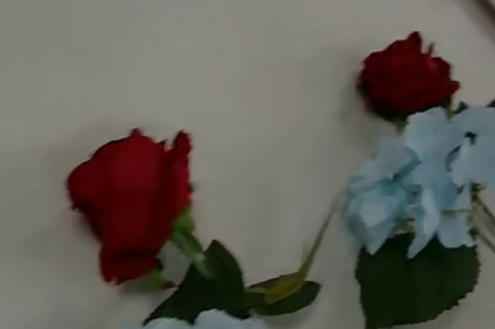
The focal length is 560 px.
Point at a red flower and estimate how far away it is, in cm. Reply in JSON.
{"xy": [134, 194], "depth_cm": 30.5}
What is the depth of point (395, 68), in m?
0.489
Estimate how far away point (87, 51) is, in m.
0.404
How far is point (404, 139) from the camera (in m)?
0.394
